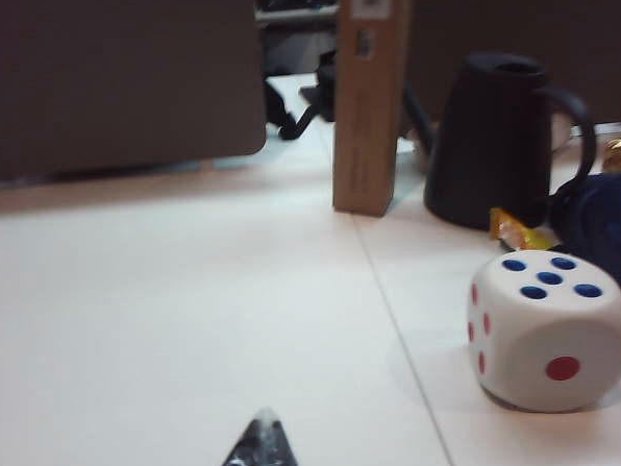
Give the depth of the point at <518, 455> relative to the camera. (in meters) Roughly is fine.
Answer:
0.29 meters
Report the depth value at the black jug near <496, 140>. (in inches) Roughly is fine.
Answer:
21 inches
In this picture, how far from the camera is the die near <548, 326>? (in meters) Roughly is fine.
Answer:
0.29 meters
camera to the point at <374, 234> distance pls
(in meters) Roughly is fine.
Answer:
0.56 meters
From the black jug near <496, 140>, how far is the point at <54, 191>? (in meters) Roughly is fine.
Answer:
0.63 meters
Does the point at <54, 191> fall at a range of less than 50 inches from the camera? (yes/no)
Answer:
yes
